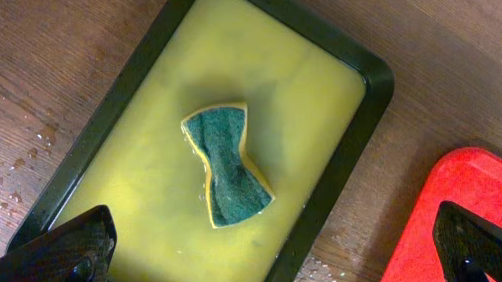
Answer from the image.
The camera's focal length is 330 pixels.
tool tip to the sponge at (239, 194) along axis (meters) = 0.123
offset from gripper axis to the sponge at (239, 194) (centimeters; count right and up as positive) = [-2.8, -9.7]
